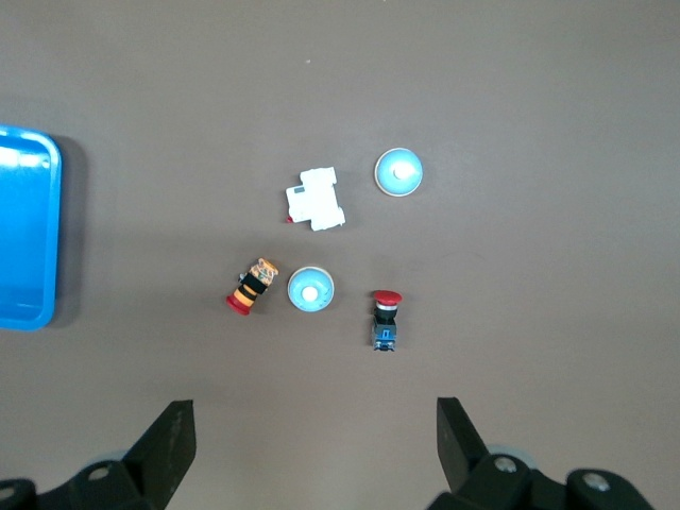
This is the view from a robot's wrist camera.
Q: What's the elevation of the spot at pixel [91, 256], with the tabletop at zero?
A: Roughly 0.000 m
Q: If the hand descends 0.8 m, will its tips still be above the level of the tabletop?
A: No
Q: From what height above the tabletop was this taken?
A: Roughly 0.570 m
